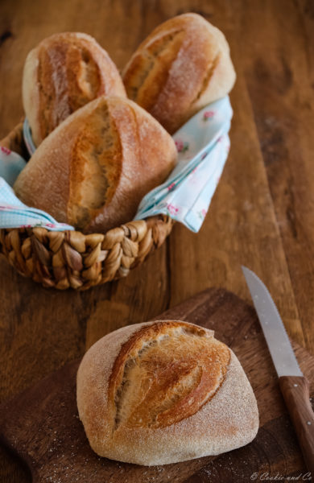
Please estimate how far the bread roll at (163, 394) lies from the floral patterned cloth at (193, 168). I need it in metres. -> The bread roll at (163, 394) and the floral patterned cloth at (193, 168) are 0.215 metres apart.
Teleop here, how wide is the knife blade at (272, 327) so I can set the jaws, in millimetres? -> The physical width of the knife blade at (272, 327) comes out to 16 millimetres.
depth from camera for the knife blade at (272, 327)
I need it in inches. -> The knife blade at (272, 327) appears at a camera distance of 24.1 inches.
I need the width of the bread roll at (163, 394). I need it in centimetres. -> The physical width of the bread roll at (163, 394) comes out to 12.0 centimetres.
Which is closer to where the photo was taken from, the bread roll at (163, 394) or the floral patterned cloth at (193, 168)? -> Looking at the bread roll at (163, 394) and the floral patterned cloth at (193, 168), the camera sits closer to the bread roll.
